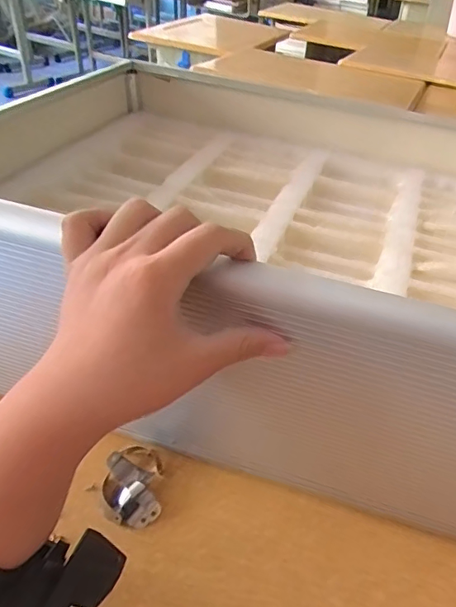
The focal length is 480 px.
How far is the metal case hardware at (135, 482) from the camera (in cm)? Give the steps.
Edges: (134, 445), (134, 528)
True span: about 6.5 cm
Span in the image = 528 - 445 = 83 px
Distance from the camera = focal length * true span / span in the image = 480 * 6.5 / 83 = 37.6 cm
